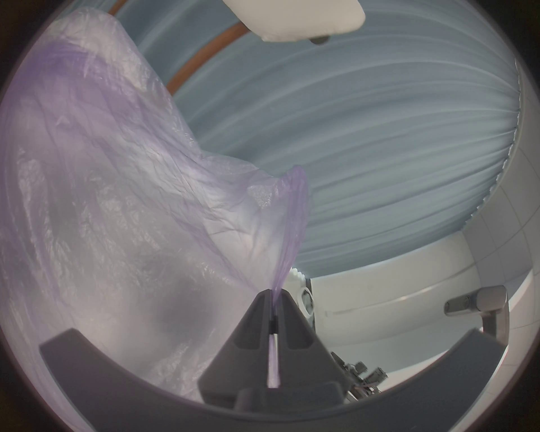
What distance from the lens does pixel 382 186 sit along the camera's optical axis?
68.2cm

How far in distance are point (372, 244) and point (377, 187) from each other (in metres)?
0.840

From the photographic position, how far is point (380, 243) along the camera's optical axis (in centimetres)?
124.3

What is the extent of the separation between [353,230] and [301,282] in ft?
4.023

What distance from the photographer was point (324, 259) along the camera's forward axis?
151.0 cm

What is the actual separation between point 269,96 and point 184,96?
0.265 metres

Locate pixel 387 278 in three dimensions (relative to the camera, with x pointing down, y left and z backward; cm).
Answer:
(87.3, -167.0, -162.5)

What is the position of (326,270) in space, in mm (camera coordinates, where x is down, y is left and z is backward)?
(735, -768, -1848)

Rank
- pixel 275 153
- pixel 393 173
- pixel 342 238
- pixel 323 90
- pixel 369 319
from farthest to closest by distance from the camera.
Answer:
pixel 369 319 → pixel 342 238 → pixel 393 173 → pixel 275 153 → pixel 323 90

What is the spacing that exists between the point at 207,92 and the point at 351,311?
8.391ft

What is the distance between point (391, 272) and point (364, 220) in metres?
1.425

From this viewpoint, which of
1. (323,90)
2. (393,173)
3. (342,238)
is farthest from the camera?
(342,238)

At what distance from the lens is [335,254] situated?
1414mm

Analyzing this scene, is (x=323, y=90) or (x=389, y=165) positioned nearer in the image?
(x=323, y=90)

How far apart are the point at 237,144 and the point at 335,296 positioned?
228.2 cm

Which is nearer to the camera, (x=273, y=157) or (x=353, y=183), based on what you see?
(x=273, y=157)

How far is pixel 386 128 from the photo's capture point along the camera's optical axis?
1.393 ft

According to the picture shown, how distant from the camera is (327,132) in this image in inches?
18.00

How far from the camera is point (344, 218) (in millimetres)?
921

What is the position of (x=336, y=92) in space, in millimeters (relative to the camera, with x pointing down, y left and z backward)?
(-415, -222, -370)

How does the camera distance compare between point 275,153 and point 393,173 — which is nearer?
point 275,153

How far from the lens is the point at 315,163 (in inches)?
24.02

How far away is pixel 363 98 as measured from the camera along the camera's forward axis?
1.210 ft
